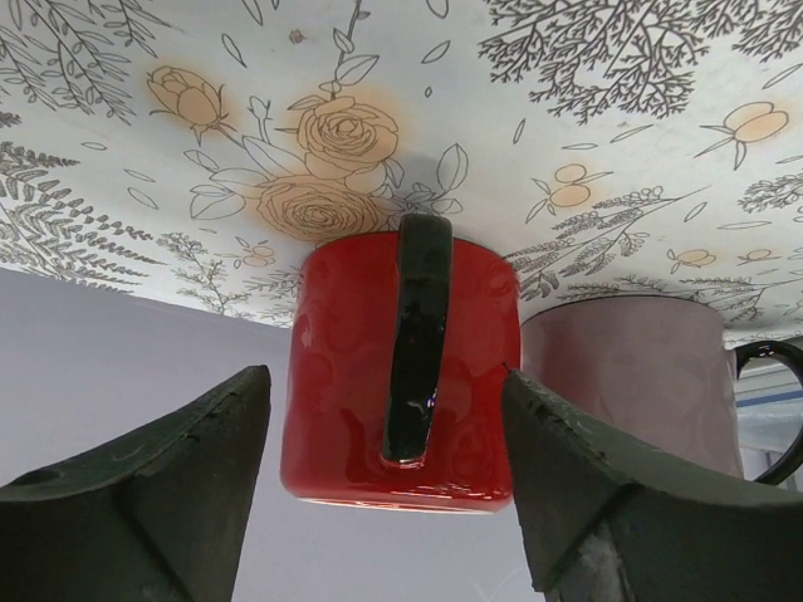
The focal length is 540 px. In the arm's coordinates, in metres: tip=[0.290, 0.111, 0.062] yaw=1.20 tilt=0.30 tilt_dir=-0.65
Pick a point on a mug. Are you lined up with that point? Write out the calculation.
Mug: at (405, 353)
Going straight down, the gripper lands at: (383, 374)
Offset right in the image ≈ 0.006 m
Offset up in the image ≈ 0.003 m
Image right, in the arm's axes = (cos(yaw), sin(yaw)) = (cos(1.20), sin(1.20)) = (0.362, 0.932)
Image up, in the arm's axes = (-sin(yaw), cos(yaw)) = (-0.932, 0.362)
Move = offset right × image right + offset up × image up = 0.006 × (0.362, 0.932) + 0.003 × (-0.932, 0.362) = (-0.001, 0.007) m
Goal = tip + move = (0.290, 0.111) + (-0.001, 0.007) = (0.289, 0.118) m
Distance to move = √((-0.001)² + 0.007²) = 0.007 m
Lined up (within 0.02 m)? 0.007 < 0.02, so yes
